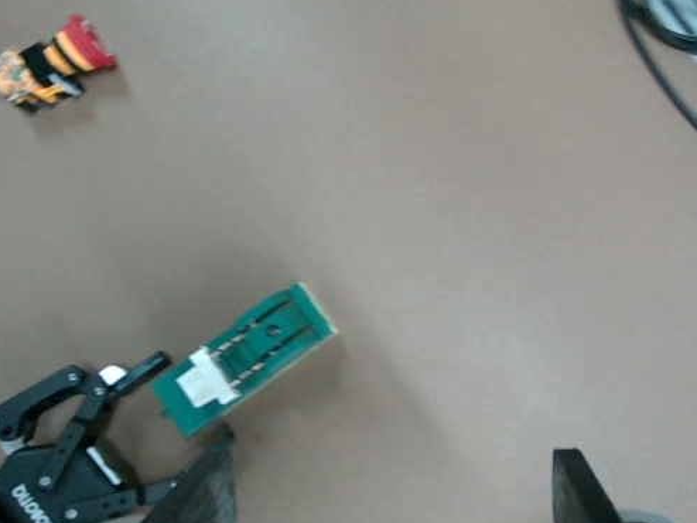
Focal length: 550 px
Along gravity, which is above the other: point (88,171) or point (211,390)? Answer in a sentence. Point (211,390) is higher.
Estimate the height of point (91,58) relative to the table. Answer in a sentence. Its height is 2.1 cm.
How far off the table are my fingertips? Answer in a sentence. I'd estimate 23.7 cm.
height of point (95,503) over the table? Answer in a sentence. Its height is 5.1 cm.
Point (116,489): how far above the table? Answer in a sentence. Its height is 4.4 cm.
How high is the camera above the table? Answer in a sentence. The camera is at 40.7 cm.
